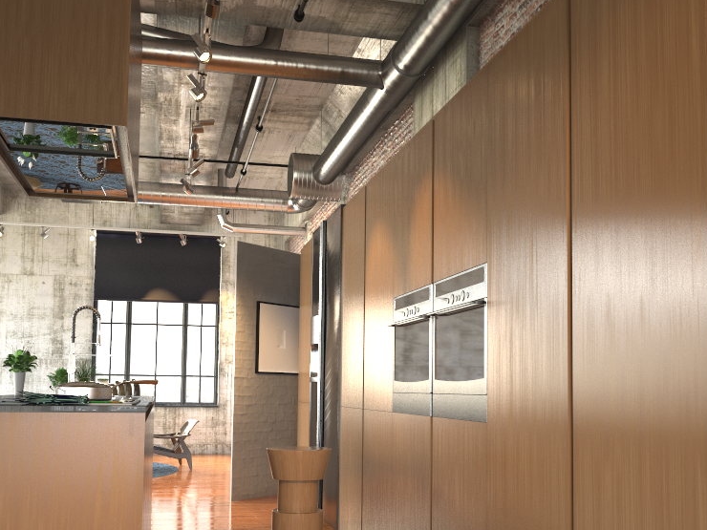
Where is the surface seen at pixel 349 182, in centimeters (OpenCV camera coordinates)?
(-6, -114, 1194)

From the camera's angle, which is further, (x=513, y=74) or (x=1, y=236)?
(x=1, y=236)

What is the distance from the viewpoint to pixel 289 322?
11.0 m

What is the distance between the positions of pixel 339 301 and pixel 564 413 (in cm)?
446

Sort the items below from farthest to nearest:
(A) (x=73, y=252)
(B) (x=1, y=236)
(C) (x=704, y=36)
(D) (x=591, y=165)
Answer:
1. (A) (x=73, y=252)
2. (B) (x=1, y=236)
3. (D) (x=591, y=165)
4. (C) (x=704, y=36)

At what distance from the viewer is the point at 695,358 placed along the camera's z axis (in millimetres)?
2516

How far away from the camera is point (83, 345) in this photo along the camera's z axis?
16785 millimetres

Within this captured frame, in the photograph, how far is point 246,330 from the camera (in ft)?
33.9

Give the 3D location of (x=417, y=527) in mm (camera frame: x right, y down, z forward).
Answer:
(397, 1615, 5103)

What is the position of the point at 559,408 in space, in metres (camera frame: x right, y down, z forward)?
(0.83, 0.58, 3.36)

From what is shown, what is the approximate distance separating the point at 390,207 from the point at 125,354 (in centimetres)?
1213

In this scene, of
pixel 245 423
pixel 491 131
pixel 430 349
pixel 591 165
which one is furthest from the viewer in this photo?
pixel 245 423

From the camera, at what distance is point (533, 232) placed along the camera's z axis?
12.1 feet

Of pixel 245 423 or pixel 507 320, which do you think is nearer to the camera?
pixel 507 320

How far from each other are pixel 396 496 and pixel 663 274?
3.33 m

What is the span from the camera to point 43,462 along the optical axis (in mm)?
3522

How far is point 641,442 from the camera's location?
2766 millimetres

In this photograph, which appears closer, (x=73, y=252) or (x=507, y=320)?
(x=507, y=320)

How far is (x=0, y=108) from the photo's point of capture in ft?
12.3

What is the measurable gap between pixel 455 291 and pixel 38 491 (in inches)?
92.5

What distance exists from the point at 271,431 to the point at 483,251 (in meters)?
6.85

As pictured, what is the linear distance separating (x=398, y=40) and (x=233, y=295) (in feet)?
34.8

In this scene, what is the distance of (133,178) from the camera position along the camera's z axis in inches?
189
